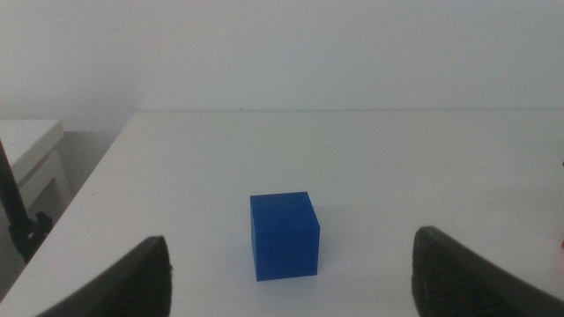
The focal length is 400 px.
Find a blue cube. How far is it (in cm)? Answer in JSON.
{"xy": [284, 232], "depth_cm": 30.6}
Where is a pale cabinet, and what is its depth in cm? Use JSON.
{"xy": [26, 167], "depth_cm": 51.8}
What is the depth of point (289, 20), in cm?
57.2
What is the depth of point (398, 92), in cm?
63.0
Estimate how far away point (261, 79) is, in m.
0.615
